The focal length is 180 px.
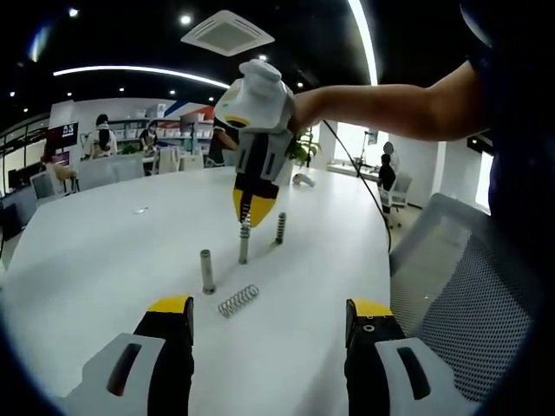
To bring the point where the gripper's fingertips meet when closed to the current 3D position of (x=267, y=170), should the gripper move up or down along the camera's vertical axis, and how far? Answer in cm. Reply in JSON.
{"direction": "up", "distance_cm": 11.4}

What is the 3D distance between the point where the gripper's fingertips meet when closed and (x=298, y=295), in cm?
11.0

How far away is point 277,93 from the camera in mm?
158

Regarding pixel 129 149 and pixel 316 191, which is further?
pixel 129 149

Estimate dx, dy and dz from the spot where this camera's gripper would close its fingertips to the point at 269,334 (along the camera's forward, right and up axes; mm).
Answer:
(40, -9, -59)

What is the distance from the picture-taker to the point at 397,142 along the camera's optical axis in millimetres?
3747

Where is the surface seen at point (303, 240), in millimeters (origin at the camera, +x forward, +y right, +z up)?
(360, 58, -48)

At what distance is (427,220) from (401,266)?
10.5 centimetres

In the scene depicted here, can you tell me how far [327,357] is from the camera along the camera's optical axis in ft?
0.428

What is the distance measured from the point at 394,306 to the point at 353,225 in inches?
10.48

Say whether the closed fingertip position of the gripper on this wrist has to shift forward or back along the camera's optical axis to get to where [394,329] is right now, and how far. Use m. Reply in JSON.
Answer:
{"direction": "back", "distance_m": 0.051}

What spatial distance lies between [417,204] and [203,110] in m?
6.285

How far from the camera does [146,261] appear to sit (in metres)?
0.231

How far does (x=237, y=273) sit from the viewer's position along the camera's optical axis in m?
0.245

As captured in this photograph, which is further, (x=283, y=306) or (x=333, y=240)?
(x=333, y=240)

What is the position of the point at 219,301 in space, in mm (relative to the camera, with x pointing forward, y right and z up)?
(191, -64, -99)

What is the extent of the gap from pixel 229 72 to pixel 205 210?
14.427 feet

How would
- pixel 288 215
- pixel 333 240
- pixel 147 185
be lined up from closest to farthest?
pixel 333 240 < pixel 288 215 < pixel 147 185

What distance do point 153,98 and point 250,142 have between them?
17.497 feet

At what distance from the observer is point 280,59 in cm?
272.3

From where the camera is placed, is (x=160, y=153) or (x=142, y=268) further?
(x=160, y=153)

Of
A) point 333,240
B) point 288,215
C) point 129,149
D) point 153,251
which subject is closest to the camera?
point 153,251

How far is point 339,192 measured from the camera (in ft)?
2.869

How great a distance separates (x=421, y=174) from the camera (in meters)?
3.535

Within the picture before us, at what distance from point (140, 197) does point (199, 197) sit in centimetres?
22.8

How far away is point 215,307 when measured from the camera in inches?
7.14

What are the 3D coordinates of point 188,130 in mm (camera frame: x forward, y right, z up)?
(3703, -2047, 2037)
